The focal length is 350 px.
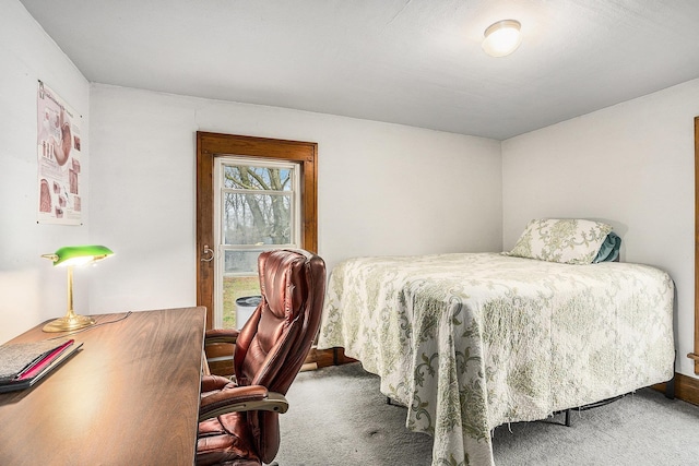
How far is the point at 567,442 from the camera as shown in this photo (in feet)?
6.70

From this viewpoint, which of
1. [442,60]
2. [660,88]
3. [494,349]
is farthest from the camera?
[660,88]

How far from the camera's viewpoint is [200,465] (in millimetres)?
1113

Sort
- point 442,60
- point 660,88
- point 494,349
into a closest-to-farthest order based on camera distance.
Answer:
point 494,349
point 442,60
point 660,88

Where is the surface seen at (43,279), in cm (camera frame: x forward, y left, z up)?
(185, 164, -25)

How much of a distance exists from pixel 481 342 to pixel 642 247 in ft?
7.10

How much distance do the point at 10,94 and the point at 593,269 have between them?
138 inches

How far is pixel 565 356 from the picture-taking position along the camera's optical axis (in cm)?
199

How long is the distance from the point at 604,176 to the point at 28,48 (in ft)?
13.6

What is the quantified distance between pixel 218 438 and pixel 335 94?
2.46 m

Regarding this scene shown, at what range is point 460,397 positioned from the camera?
161 centimetres

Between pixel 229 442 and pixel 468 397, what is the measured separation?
1037mm

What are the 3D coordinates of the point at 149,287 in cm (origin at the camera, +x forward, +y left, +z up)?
(271, 157, -43)

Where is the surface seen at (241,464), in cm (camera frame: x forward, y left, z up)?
(113, 35, -75)

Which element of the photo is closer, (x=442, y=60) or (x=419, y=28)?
(x=419, y=28)

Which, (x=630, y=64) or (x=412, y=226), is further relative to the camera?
(x=412, y=226)

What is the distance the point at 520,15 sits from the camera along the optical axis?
176 centimetres

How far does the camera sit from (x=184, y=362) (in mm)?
1224

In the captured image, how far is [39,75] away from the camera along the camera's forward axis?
1.85m

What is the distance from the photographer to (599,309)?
2.14 meters

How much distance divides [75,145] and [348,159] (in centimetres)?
211

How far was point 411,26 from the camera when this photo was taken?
1.86 meters

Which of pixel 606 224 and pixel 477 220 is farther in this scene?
pixel 477 220
